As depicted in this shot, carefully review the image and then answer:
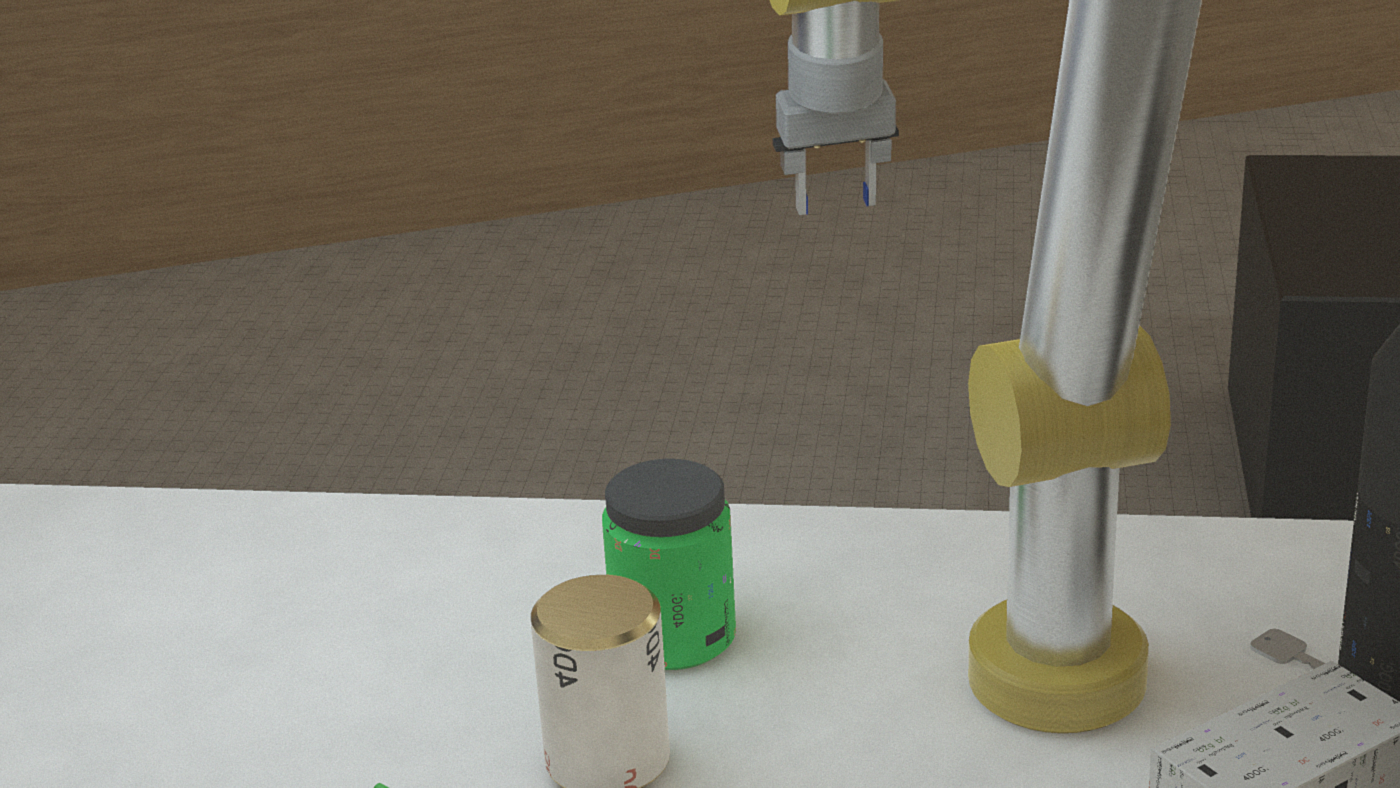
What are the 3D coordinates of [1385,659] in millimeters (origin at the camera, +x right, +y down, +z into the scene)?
(386, 149, 1209)

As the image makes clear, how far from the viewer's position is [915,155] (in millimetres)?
3680

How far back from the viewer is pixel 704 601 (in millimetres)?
1325

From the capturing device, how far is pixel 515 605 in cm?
142.1

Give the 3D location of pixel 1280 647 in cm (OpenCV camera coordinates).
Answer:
(36.1, 15.7, 133.4)

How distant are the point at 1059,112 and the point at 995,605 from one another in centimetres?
36.8

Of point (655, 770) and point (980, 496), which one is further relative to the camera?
point (980, 496)

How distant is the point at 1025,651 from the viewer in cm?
128.0

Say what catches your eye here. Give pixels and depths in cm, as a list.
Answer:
- can (601, 682): 119.7 cm
- key (1283, 648): 133.3 cm

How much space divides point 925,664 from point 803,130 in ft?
1.411

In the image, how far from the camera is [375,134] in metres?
3.419

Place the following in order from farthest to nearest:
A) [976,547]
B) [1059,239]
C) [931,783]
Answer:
[976,547], [931,783], [1059,239]

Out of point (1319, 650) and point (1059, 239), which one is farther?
point (1319, 650)

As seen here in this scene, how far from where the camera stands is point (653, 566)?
130.6 centimetres

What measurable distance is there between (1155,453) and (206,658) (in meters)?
0.615

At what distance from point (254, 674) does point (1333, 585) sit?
698 mm

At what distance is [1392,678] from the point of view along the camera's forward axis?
47.66 inches

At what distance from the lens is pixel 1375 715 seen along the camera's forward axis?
1161mm
